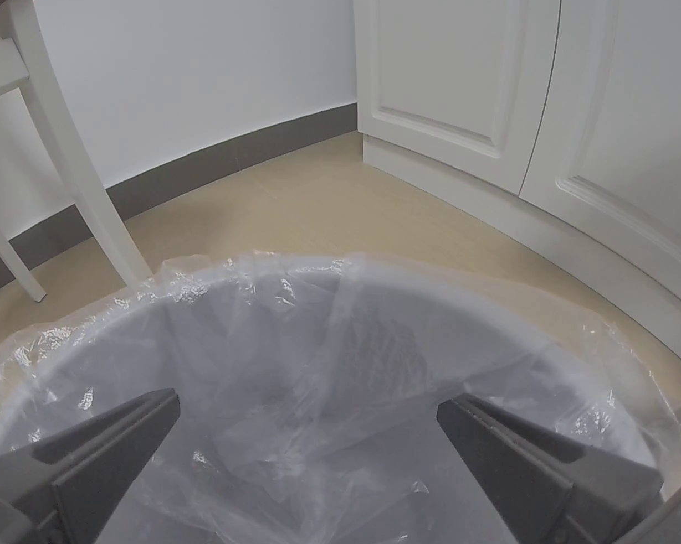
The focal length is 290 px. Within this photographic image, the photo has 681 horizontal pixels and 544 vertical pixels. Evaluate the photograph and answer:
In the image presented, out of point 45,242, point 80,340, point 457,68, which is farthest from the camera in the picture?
point 45,242

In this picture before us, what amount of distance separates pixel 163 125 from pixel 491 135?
0.662 m

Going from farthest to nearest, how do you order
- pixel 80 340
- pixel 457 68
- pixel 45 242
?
pixel 45 242, pixel 457 68, pixel 80 340

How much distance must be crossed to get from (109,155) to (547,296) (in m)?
0.878

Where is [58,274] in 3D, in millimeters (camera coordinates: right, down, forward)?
(-602, 15, 440)

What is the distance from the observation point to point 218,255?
47.9cm

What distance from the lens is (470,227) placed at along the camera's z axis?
522 mm

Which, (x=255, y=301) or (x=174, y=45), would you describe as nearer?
(x=255, y=301)

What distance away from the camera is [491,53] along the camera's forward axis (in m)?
0.335

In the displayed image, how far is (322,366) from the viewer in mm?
131

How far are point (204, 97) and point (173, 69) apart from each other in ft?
0.323

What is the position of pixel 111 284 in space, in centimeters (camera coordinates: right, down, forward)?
(-41.6, 2.8, 42.6)

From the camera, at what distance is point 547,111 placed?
323 mm

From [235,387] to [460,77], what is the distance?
52.3cm

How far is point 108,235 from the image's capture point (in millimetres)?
232

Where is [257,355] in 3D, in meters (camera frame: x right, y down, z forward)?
(-0.037, 0.039, 0.125)

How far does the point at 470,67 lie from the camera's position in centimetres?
37.2

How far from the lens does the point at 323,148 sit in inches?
31.28

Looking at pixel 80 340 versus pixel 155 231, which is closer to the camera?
pixel 80 340

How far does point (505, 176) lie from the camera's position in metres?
0.434

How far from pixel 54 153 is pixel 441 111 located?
556mm

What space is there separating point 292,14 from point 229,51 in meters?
0.197

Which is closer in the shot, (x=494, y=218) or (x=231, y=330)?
(x=231, y=330)
